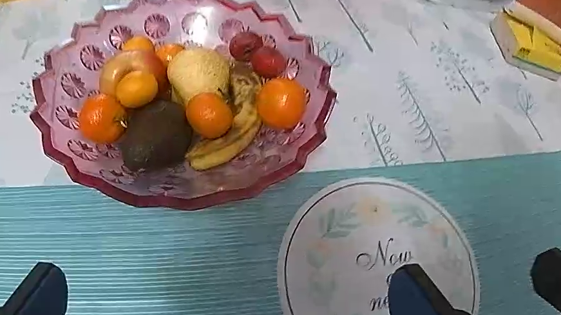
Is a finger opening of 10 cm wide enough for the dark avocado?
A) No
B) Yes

B

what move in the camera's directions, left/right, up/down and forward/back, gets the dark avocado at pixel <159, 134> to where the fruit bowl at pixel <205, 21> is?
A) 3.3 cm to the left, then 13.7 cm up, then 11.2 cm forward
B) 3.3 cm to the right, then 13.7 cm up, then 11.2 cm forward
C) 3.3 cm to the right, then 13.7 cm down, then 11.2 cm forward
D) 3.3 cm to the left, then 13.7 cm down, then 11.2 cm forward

B

